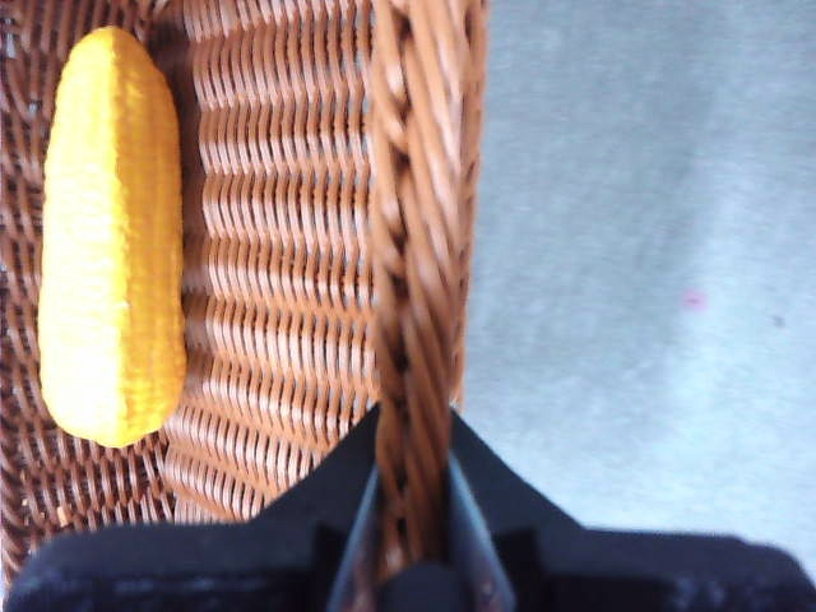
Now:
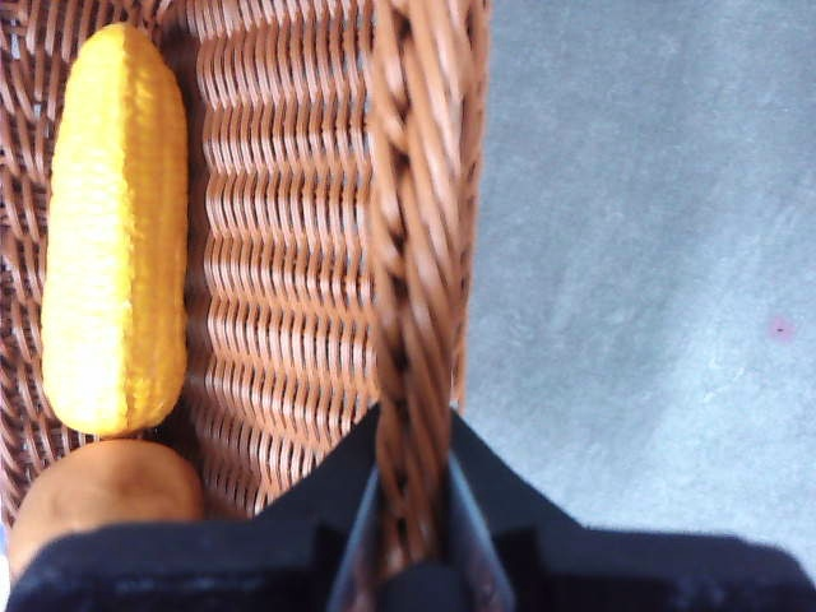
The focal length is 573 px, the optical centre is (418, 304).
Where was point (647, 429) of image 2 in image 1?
[578, 411]
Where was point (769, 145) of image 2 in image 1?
[656, 122]
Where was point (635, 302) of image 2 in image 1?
[550, 291]
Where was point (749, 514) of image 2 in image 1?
[687, 484]
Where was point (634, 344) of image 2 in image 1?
[555, 331]
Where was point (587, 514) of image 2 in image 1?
hidden
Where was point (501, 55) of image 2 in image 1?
hidden
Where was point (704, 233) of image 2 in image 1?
[605, 216]
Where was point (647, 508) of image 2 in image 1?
[588, 488]
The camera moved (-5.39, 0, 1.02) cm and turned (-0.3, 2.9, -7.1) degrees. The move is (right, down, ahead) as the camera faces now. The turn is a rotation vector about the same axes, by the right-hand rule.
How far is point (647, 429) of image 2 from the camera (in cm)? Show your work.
In image 1: (578, 411)
Lens distortion: small
With the camera's turn undone = (578, 411) rotated by (0.3, -2.9, 7.1) degrees = (533, 424)
Parallax in x = 533 - 647 = -114 px
Pixels from centre = 533 - 418 = 115 px
Depth = (focal length · move right - pixels from centre · move ahead) / parallax = (573 · (-5.39) - 115 · 1.02) / (-114) = (-3088.47 - 117.3) / (-114) = -3205.77 / (-114) = 28.1 cm
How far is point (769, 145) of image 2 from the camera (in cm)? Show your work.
In image 1: (656, 122)
Lens distortion: small
With the camera's turn undone = (656, 122) rotated by (0.3, -2.9, 7.1) degrees = (643, 151)
Parallax in x = 643 - 769 = -126 px
Pixels from centre = 643 - 418 = 225 px
Depth = (focal length · move right - pixels from centre · move ahead) / parallax = (573 · (-5.39) - 225 · 1.02) / (-126) = (-3088.47 - 229.5) / (-126) = -3317.97 / (-126) = 26.3 cm
